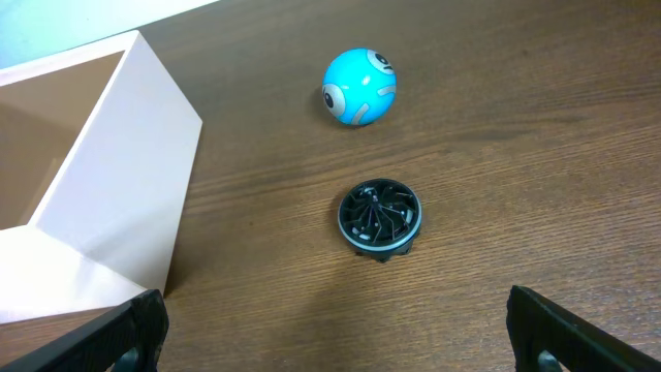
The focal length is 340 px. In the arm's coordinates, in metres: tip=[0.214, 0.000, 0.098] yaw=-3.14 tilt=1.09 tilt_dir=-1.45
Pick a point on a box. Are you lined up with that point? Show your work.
Box: at (101, 123)
Spot straight below the gripper: (374, 370)
Gap right in the image ≈ -0.159 m
Gap up in the image ≈ 0.134 m
Image right, in the arm's axes = (cos(yaw), sin(yaw)) = (cos(-3.14), sin(-3.14)) = (-1.000, -0.002)
Image up, in the arm's axes = (-sin(yaw), cos(yaw)) = (0.002, -1.000)
Move = gap right * image right + gap up * image up = -0.159 * (-1.000, -0.002) + 0.134 * (0.002, -1.000) = (0.159, -0.134) m
Goal = tip + move = (0.214, 0.000) + (0.159, -0.134) = (0.373, -0.134) m
Length of the move = sqrt(0.159^2 + (-0.134)^2) = 0.208 m
Lined up (within 0.02 m)? 0.208 >= 0.02, so no
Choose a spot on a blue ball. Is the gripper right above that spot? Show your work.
Blue ball: at (358, 87)
Spot straight below the gripper: (374, 370)
Gap right in the image ≈ 0.008 m, ignoring height (the point only appears left of the landing spot because of the viewpoint)
Gap up in the image ≈ 0.181 m
Image right, in the arm's axes = (cos(yaw), sin(yaw)) = (cos(-3.14), sin(-3.14)) = (-1.000, -0.002)
Image up, in the arm's axes = (-sin(yaw), cos(yaw)) = (0.002, -1.000)
Move = gap right * image right + gap up * image up = 0.008 * (-1.000, -0.002) + 0.181 * (0.002, -1.000) = (-0.008, -0.181) m
Goal = tip + move = (0.214, 0.000) + (-0.008, -0.181) = (0.206, -0.181) m
Length of the move = sqrt((-0.008)^2 + (-0.181)^2) = 0.181 m
Lined up (within 0.02 m)? 0.181 >= 0.02, so no
